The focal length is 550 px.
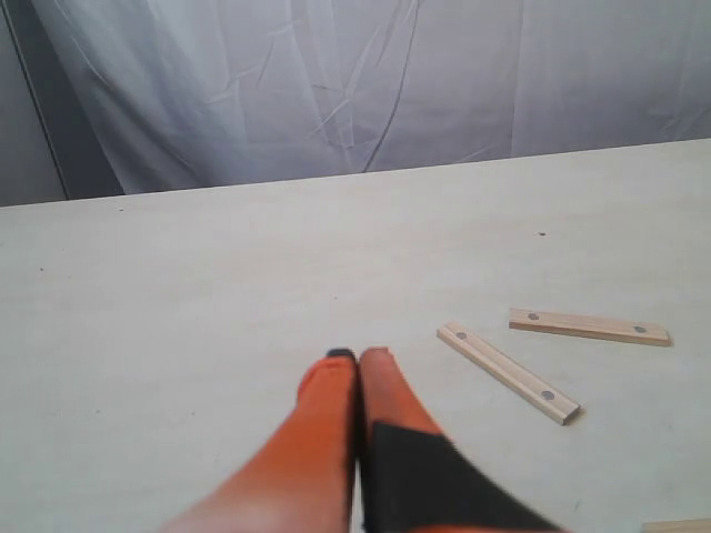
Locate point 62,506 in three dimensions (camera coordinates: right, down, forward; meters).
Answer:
(-0.165, 0.151, 0.313)

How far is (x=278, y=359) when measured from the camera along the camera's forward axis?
0.41 m

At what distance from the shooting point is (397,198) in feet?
2.09

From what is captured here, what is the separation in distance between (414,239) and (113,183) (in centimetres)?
68.5

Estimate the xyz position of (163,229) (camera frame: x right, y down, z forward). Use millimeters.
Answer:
(-204, -13, 591)

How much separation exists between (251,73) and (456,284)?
46.8cm

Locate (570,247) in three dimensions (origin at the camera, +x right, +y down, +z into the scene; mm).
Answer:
(209, 5, 529)

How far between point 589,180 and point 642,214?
94 millimetres

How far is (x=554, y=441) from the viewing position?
1.103ft

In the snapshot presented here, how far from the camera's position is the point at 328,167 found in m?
0.85

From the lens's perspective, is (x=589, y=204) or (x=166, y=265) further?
(x=589, y=204)

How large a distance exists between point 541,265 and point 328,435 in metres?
0.46

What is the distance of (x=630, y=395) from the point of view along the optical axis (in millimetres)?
365

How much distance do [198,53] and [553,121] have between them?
1.761 feet

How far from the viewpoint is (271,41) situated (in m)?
0.75

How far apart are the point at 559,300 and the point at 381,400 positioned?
0.40 metres

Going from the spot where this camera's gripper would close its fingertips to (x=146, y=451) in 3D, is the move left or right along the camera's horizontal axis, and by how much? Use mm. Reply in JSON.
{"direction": "left", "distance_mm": 131}

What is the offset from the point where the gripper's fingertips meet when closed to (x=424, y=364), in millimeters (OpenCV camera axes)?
(50, 57, 276)

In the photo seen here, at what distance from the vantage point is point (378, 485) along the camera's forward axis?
71 millimetres

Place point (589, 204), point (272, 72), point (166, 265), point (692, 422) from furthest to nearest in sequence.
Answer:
point (272, 72), point (589, 204), point (166, 265), point (692, 422)

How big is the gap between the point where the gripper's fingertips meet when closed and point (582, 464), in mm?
261

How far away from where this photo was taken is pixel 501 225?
0.57 metres

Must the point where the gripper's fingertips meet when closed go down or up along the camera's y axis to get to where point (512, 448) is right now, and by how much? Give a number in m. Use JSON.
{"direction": "down", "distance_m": 0.093}

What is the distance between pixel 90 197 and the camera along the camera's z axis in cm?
102.8

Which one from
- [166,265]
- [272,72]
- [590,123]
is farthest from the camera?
[590,123]

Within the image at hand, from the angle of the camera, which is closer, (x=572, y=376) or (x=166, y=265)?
(x=572, y=376)

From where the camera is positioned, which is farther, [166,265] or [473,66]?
[473,66]
